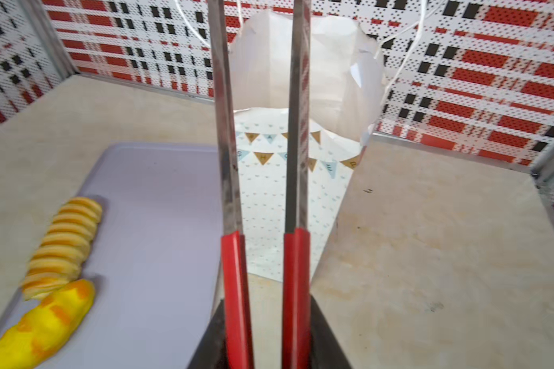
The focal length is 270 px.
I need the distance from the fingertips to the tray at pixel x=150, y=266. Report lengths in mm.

approximately 354 mm

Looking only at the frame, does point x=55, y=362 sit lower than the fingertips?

yes

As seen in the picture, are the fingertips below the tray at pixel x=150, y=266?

yes

